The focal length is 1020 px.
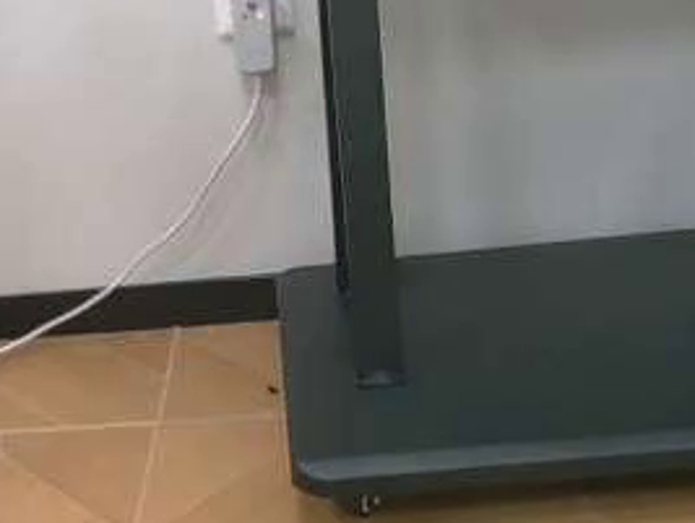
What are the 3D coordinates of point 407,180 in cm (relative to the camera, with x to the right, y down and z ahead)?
(6.5, -9.2, 121.2)

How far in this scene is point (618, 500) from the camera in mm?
898

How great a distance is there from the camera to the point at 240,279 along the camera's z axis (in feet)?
4.098

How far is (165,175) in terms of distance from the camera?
47.07 inches

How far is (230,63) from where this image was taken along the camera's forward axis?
1153mm

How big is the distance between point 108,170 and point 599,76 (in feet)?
1.852

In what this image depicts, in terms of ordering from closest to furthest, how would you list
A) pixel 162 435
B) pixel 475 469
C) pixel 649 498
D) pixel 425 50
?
pixel 475 469 → pixel 649 498 → pixel 162 435 → pixel 425 50

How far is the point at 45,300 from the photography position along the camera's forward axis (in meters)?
1.239

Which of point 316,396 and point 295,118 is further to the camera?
point 295,118

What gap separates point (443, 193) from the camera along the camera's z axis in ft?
4.012

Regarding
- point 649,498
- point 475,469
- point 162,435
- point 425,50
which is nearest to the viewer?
point 475,469

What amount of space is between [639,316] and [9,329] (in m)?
0.738

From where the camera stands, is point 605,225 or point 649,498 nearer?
point 649,498

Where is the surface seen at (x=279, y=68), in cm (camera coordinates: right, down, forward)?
(-7.9, -21.5, 115.7)

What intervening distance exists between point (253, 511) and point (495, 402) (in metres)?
0.234

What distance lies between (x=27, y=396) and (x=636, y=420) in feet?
2.137

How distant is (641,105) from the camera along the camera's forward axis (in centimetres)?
120.2

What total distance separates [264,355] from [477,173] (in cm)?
32.4

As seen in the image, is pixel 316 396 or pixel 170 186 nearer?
pixel 316 396

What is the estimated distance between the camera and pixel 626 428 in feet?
2.786

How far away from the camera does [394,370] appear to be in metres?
0.925

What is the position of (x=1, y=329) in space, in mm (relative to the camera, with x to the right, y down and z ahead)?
(-438, 85, 1237)

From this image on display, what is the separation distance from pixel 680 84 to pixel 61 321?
76.1 cm
